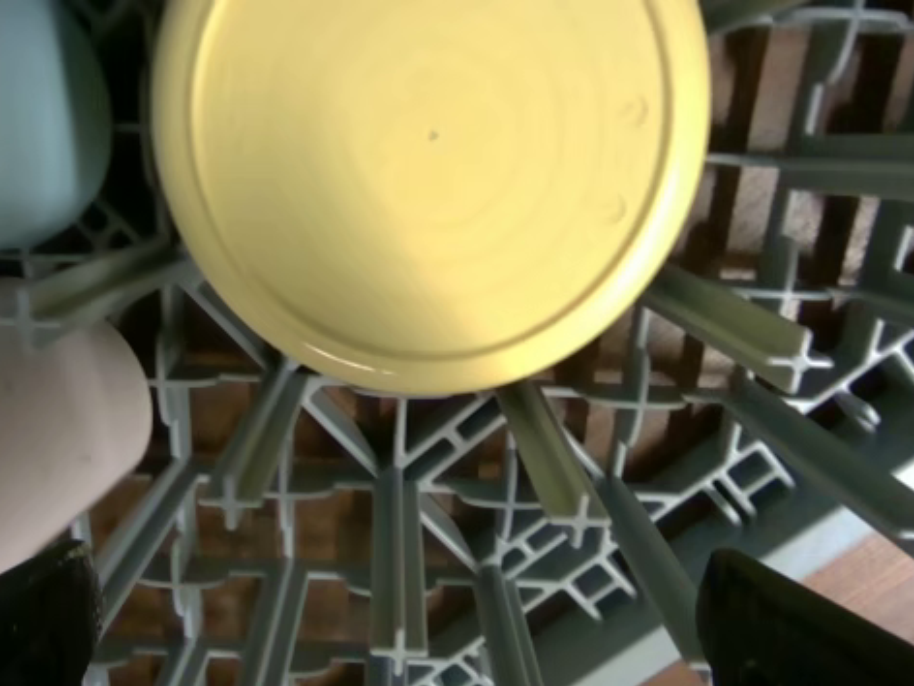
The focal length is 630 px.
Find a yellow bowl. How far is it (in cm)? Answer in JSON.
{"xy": [428, 154], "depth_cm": 10.9}
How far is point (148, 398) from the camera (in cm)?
19.5
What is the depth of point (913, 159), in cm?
13.7
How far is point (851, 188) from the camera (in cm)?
15.8
